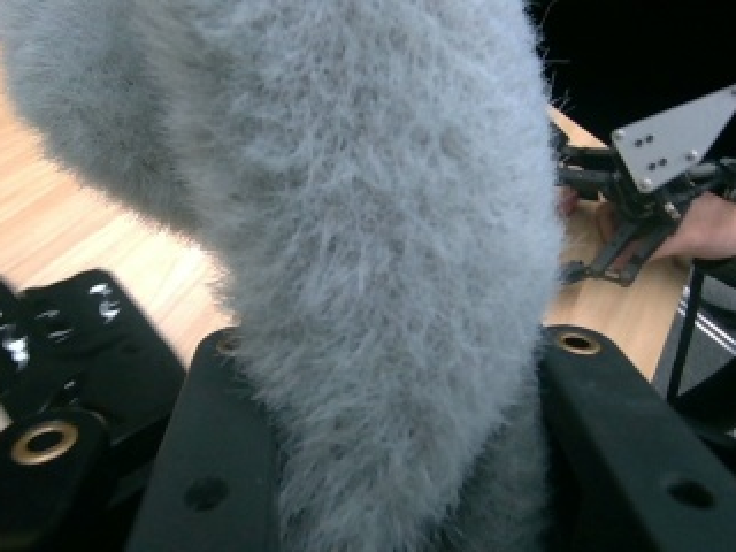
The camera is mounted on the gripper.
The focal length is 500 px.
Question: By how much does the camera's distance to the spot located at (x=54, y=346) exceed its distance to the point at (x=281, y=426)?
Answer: about 23 cm

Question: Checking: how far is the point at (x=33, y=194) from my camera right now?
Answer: about 35 cm

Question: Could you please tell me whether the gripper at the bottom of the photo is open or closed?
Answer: Partly open

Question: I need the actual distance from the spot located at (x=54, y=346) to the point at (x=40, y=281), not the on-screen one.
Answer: about 6 cm

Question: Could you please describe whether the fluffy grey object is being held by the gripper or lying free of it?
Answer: The fluffy grey object is held between the gripper's jaws.

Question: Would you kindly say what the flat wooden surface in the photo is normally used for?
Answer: Working or placing things on

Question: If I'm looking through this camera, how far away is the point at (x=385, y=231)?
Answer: about 6 cm

